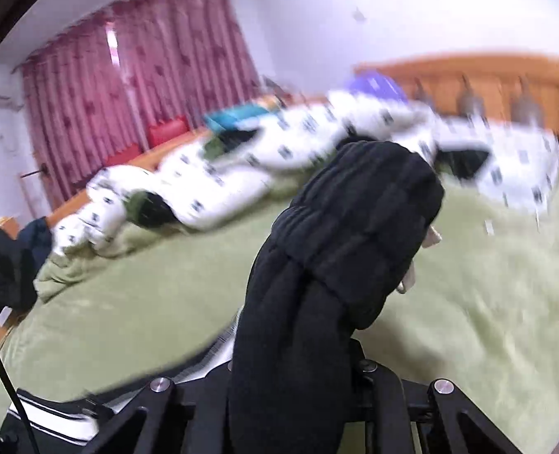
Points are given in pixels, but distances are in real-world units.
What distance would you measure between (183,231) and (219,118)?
472 mm

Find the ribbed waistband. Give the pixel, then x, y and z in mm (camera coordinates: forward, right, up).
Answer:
(363, 219), at (82, 28, 3)

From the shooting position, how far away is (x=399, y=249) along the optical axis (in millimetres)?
78

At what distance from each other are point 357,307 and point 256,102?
1.057 metres

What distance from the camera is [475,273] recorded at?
25.4 centimetres

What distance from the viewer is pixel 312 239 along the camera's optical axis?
84 millimetres

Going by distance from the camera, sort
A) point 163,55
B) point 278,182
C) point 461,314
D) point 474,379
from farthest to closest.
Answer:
point 163,55
point 278,182
point 461,314
point 474,379

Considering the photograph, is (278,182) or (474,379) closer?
(474,379)

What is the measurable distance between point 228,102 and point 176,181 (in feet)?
6.212

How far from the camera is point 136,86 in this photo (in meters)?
1.834

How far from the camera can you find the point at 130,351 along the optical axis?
31.6 cm

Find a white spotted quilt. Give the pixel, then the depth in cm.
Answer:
(223, 178), 64.9 cm

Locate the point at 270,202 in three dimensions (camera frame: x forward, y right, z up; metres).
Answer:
(0.662, -0.025, 0.063)

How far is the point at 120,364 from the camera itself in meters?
0.295

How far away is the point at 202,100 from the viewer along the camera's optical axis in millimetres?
2128

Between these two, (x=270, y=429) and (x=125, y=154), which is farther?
(x=125, y=154)

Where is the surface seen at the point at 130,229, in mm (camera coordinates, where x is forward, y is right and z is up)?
(677, -452, 4)

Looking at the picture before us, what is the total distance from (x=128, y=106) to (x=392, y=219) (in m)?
2.573

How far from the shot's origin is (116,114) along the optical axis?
1.853 meters
